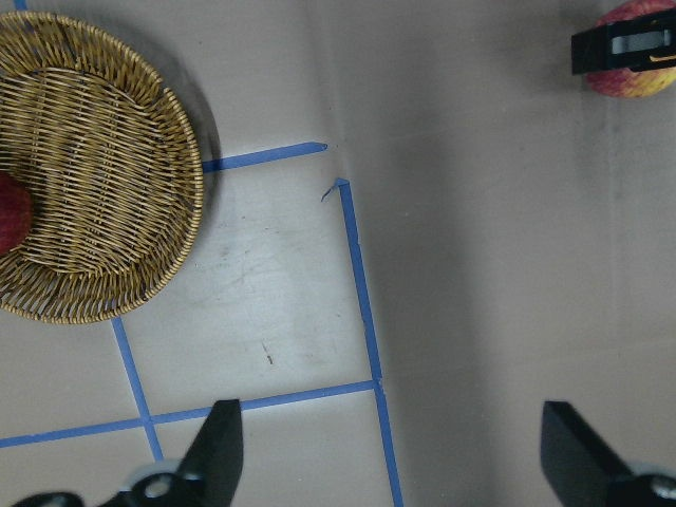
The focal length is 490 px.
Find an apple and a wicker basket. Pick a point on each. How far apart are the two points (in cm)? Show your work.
Apple: pixel (15, 198), depth ≈ 39.8 cm
Wicker basket: pixel (97, 139), depth ≈ 42.3 cm
Gap in the image plane ≈ 7.7 cm
Depth gap = 42.3 − 39.8 = 2.5 cm
Straight-line distance = √(gap in the image plane² + depth gap²) = √(7.7² + 2.5²) = 8.1 cm
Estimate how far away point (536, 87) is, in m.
0.419
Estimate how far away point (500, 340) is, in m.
0.472
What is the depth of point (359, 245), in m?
0.450
